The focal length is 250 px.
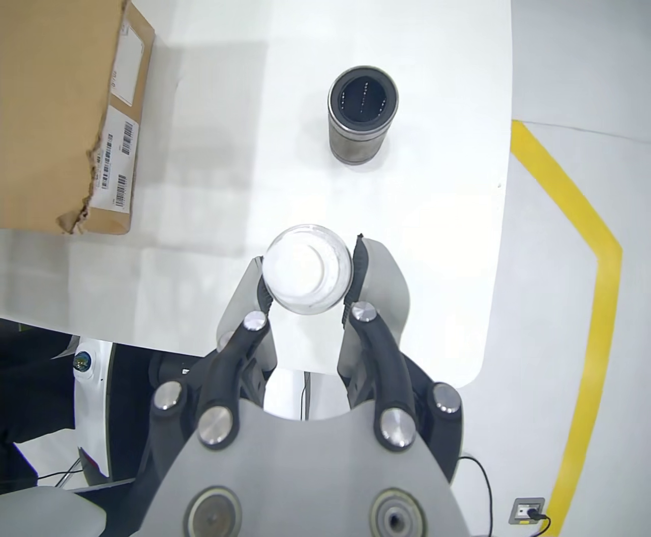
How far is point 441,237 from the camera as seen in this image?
9.22 inches

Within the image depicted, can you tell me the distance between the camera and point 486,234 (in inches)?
9.02

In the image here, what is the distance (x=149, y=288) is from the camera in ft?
0.878

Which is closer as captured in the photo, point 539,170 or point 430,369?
point 430,369

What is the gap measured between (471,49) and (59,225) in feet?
1.164

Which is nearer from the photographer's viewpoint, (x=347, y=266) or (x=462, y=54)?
(x=347, y=266)

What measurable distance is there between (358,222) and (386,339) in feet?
0.576

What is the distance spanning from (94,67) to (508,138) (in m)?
0.317

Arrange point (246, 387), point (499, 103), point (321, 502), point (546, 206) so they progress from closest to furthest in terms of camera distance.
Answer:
point (321, 502), point (246, 387), point (499, 103), point (546, 206)

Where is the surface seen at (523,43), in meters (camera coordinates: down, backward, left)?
(-0.712, -0.723, -0.705)

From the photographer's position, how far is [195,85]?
0.255 meters

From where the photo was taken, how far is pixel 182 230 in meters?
0.262

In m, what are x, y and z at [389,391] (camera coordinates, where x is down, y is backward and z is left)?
(0.038, -0.065, -0.020)

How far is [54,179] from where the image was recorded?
0.350 ft

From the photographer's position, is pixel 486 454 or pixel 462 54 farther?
pixel 486 454

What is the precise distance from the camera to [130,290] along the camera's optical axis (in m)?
0.269

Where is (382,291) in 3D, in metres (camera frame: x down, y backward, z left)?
(0.014, -0.094, -0.025)

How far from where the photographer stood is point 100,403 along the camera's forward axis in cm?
52.9

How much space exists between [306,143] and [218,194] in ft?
0.348

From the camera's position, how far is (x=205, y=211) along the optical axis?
259 millimetres

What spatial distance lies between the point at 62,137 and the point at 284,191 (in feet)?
0.553

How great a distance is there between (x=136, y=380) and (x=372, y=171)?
0.737 meters

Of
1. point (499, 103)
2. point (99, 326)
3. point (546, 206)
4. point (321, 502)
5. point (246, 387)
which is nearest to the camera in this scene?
point (321, 502)
